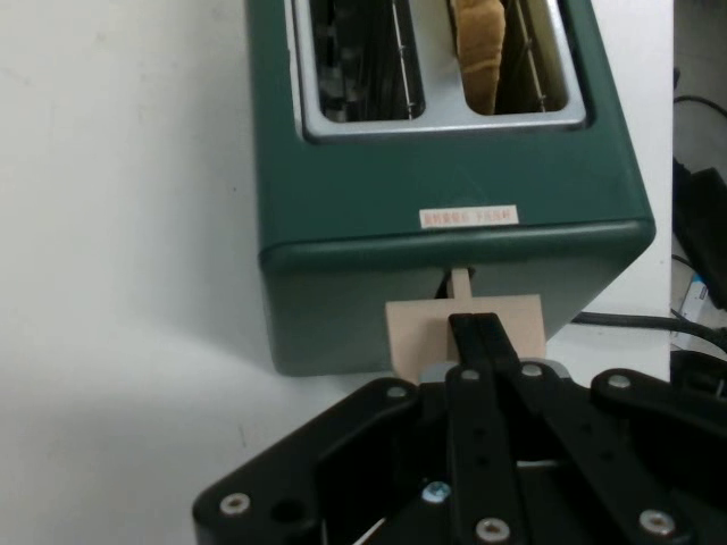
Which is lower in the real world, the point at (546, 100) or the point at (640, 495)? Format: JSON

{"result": "point at (546, 100)"}

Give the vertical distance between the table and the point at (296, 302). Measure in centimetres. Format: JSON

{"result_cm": 12.6}

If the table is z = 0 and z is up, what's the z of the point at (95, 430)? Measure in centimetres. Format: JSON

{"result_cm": 0.0}

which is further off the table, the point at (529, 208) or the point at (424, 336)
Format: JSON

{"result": "point at (529, 208)"}

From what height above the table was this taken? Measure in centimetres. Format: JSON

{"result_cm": 34.4}

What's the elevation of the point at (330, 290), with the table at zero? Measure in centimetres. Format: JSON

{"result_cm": 13.6}

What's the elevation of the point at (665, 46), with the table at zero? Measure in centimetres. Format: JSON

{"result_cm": 0.0}

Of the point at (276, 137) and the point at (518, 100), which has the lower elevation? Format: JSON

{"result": "point at (518, 100)"}

